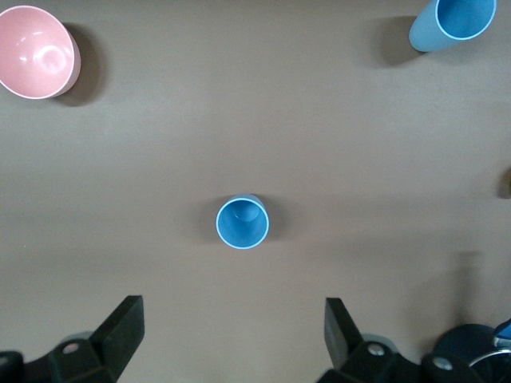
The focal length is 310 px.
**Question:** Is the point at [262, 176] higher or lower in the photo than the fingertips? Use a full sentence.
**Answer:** The point at [262, 176] is higher in the photo.

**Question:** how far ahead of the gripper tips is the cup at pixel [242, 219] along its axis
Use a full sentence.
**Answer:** Measured along the approach axis, the fingertips are short of the cup at pixel [242, 219] by 39.6 centimeters.

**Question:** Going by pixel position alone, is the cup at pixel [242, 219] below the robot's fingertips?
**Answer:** No.

